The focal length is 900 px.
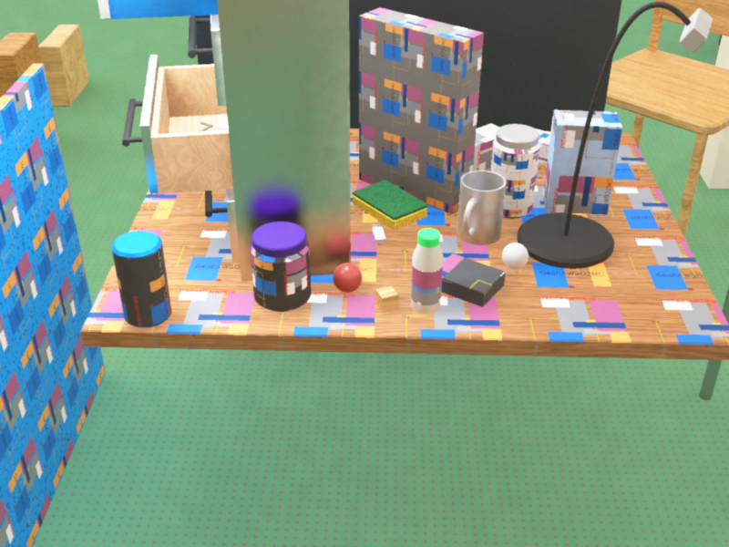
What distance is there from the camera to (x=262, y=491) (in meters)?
1.871

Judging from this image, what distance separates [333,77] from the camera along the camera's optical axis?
1.194 metres

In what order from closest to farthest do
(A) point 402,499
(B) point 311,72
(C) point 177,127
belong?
(B) point 311,72, (C) point 177,127, (A) point 402,499

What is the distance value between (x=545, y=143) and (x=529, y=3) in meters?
0.429

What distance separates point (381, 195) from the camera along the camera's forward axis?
4.989ft

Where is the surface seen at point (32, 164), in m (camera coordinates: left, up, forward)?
(0.631, 0.207, 1.715)

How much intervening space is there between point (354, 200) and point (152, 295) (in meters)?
0.441

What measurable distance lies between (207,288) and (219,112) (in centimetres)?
33.5

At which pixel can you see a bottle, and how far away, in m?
(426, 273), 1.241 m

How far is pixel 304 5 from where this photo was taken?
113.6 centimetres

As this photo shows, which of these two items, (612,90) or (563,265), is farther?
(612,90)

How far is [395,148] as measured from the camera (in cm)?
153.1

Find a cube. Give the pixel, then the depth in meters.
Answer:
[386,299], 1.272 meters

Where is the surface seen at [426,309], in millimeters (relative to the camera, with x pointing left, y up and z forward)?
(-87, -51, 1275)

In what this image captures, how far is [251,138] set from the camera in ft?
4.015

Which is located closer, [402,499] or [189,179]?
[189,179]

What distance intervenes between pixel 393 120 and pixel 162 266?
49.6 centimetres

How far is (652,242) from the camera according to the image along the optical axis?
1.445 meters

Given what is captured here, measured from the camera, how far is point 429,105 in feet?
4.742
